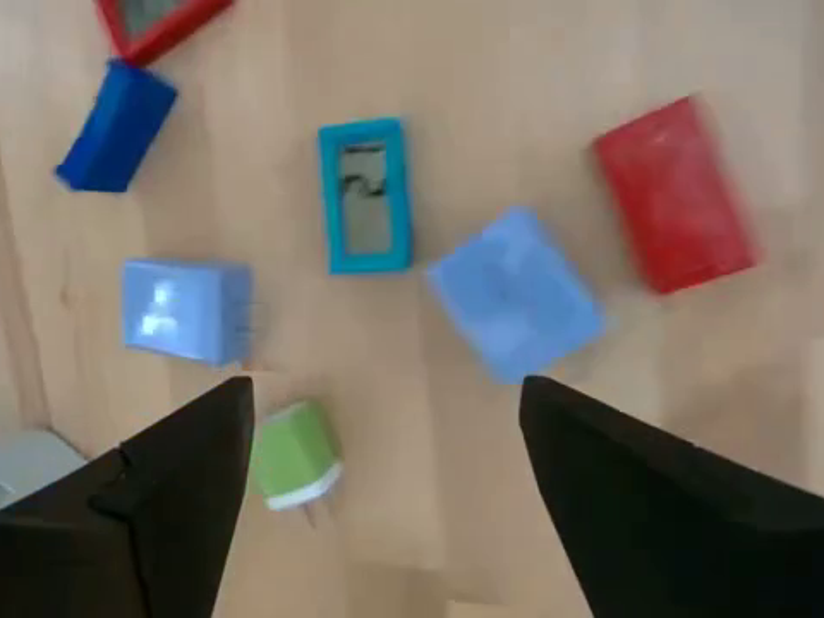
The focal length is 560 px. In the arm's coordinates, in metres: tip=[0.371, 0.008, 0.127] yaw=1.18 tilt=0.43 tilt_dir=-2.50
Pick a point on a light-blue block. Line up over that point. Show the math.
Light-blue block: at (512, 294)
Going straight down, the gripper lands at: (478, 314)
Error right in the image ≈ 0.013 m
Error up in the image ≈ 0.008 m
Image right, in the arm's axes = (cos(yaw), sin(yaw)) = (cos(1.18), sin(1.18)) = (0.381, 0.925)
Image up, in the arm's axes = (-sin(yaw), cos(yaw)) = (-0.925, 0.381)
Move = error right · image right + error up · image up = 0.013 · (0.381, 0.925) + 0.008 · (-0.925, 0.381) = (-0.002, 0.015) m
New position = tip + move = (0.371, 0.008) + (-0.002, 0.015) = (0.369, 0.023) m
Length of the move = √((-0.002)² + 0.015²) = 0.015 m
Already lined up (within 0.02 m)? 0.015 < 0.02, so yes
